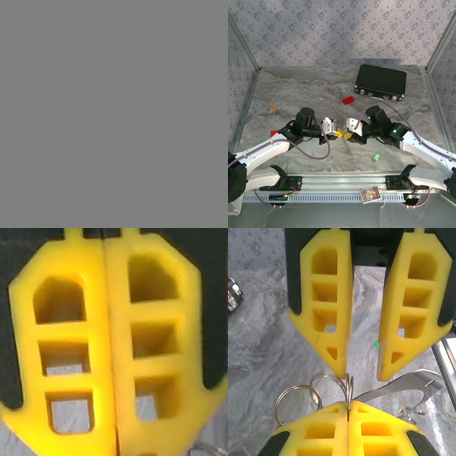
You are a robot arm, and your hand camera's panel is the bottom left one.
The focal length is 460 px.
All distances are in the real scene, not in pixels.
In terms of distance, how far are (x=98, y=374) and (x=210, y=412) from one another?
0.027m

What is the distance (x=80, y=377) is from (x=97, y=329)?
1.0cm

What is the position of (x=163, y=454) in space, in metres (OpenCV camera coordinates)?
(0.011, 0.025, 0.099)

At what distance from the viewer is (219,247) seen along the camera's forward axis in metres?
0.096

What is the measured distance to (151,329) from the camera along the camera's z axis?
98 millimetres

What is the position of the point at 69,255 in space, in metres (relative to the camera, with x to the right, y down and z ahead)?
(-0.009, -0.017, 0.092)

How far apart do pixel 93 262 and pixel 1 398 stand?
0.034m

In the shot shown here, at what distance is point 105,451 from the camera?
0.096 metres

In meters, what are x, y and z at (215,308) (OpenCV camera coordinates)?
(0.021, -0.007, 0.098)

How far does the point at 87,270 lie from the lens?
93 millimetres

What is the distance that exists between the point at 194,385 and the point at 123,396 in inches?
0.62

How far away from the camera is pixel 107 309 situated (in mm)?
94

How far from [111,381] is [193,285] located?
2.6 cm

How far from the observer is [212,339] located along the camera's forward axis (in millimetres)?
98

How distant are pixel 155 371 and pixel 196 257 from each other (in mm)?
25

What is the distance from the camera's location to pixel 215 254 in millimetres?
96

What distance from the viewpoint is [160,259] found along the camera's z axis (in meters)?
0.095

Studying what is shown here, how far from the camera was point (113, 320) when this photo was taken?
0.094 metres
